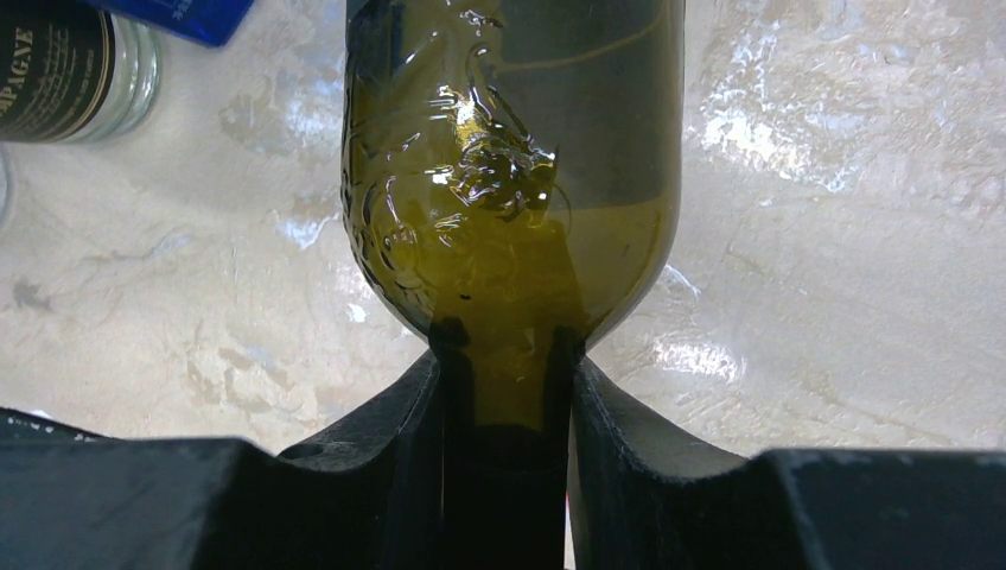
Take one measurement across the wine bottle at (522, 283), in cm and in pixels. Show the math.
Actual span ≈ 5.9 cm
Edge pixels: (368, 281), (651, 285)
Span in the image = √((651 - 368)² + (285 - 281)²) = 283 px
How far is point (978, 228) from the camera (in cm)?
20.9
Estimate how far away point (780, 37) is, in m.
0.20
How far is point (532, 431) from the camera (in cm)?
10.8
